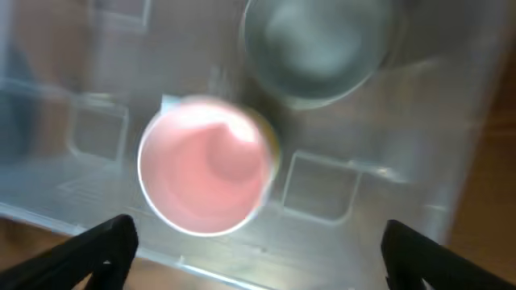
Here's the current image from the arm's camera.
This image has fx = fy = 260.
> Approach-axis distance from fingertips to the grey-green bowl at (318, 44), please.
22 centimeters
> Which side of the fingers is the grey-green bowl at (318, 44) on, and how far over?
right 6 centimeters
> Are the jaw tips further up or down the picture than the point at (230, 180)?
down
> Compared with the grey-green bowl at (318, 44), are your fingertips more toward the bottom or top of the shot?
bottom
